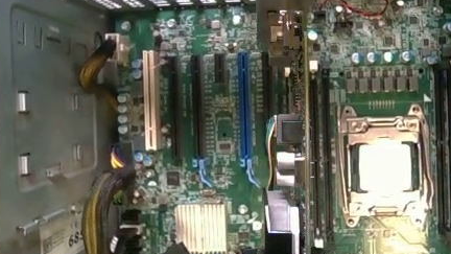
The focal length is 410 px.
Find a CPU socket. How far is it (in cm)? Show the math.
Location: (384, 169)
Endpoints: (384, 117), (387, 215)
Span in pixels = √((387 − 384)² + (215 − 117)²) = 98 px
Physical span ≈ 8.2 cm
Distance = focal length × physical span / span in pixels = 410 × 8.2 / 98 = 34.3 cm
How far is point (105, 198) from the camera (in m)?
0.288
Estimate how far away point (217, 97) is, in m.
0.362
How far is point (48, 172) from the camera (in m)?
0.275
